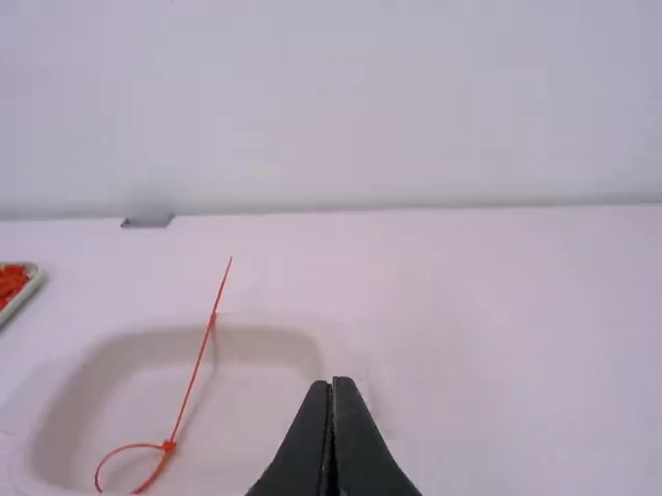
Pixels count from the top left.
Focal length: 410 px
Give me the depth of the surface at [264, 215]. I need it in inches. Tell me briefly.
It's 22.3 inches away.
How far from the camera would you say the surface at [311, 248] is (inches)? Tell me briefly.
Close to 19.3 inches.
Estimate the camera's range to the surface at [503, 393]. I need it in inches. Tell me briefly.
Roughly 12.2 inches from the viewpoint.
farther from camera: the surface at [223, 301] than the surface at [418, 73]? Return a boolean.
False
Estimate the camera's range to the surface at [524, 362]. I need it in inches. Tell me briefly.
13.2 inches from the camera.
